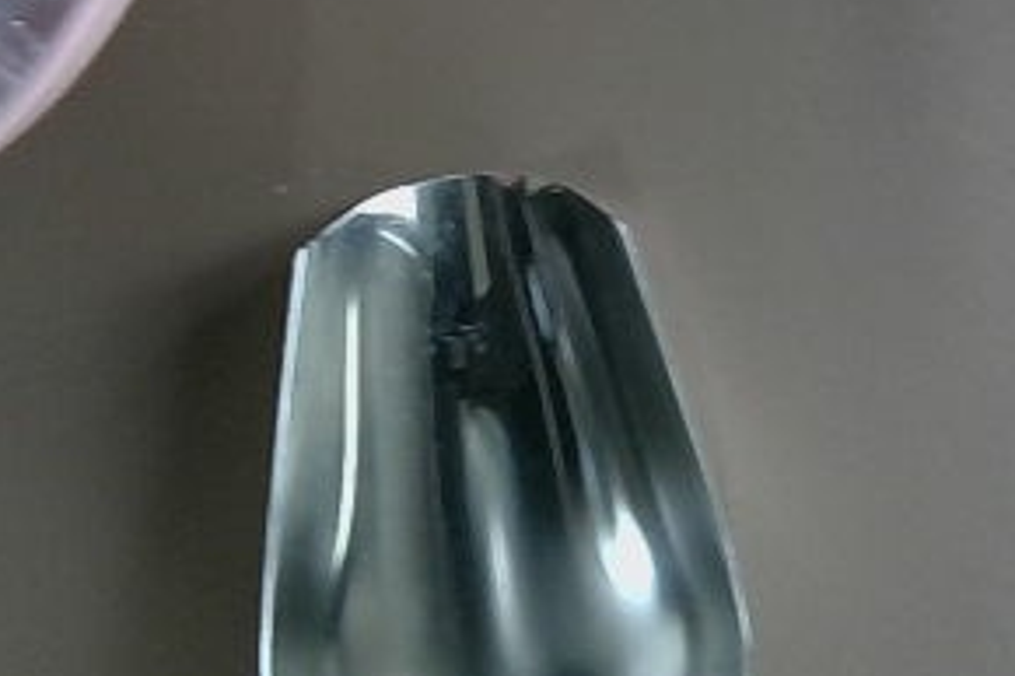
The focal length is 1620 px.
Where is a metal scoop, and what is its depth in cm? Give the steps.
Position in the image: (505, 642)
Opposite edges: (264, 619), (743, 619)
Size in the image = 743 − 264 = 479 px
Physical size ≈ 9.7 cm
Depth = focal length × physical size ÷ size in the image = 1620 × 9.7 ÷ 479 = 32.8 cm
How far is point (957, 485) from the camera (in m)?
0.358
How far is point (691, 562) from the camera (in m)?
0.330
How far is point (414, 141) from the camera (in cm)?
35.7
